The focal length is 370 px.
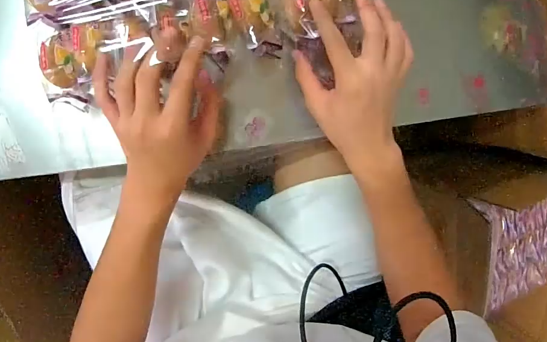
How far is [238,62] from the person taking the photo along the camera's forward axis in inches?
15.12

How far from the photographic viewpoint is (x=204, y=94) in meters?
0.34

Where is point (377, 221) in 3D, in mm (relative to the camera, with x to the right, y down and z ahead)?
(112, 55, 386)

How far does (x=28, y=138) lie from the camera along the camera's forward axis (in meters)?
0.37

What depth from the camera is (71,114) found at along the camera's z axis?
374 mm

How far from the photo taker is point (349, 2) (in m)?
0.33

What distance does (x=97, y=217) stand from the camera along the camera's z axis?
0.46 meters

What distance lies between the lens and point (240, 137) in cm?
40.1

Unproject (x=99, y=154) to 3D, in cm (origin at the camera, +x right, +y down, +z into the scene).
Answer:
(-20.0, -1.6, 39.5)

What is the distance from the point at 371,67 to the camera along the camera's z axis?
0.32 metres

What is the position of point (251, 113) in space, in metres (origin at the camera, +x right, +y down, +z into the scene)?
(-0.024, -0.062, 0.400)

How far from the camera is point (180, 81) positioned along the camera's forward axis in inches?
11.53

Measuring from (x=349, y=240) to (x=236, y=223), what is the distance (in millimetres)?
152
